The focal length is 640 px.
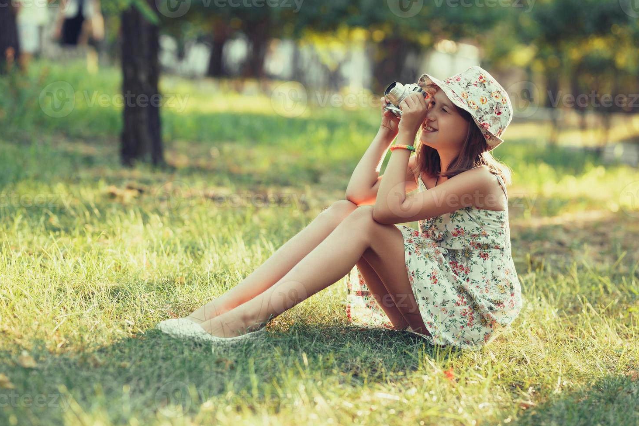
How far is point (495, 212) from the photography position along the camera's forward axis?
8.29ft

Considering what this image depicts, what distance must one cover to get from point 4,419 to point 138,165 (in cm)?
425

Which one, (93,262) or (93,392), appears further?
(93,262)

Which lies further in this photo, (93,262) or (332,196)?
(332,196)

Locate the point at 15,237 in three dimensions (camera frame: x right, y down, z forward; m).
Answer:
(-1.60, 0.13, 3.36)

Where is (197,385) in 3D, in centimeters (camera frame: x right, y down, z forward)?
(-39, 56, 205)

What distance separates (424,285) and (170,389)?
3.28 ft

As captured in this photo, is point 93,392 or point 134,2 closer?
point 93,392

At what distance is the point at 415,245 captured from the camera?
245cm

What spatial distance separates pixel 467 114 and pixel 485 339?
2.95 feet

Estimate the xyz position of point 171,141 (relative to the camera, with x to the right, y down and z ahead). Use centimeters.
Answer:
(-178, -86, 766)

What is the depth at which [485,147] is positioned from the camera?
2537 mm

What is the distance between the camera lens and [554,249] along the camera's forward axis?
4.45m

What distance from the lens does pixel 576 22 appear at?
973cm

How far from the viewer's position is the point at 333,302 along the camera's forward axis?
9.74ft

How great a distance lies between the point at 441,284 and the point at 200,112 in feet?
25.4

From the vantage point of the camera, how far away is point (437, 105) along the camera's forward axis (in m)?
2.50

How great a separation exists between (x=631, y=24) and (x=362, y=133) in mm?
4351

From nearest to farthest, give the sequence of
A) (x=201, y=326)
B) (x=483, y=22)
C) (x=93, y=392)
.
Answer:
(x=93, y=392) < (x=201, y=326) < (x=483, y=22)

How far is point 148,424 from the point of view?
1.78 meters

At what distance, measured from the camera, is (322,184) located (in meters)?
6.07

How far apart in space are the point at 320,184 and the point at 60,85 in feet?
13.8

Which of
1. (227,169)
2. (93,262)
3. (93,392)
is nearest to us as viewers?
(93,392)
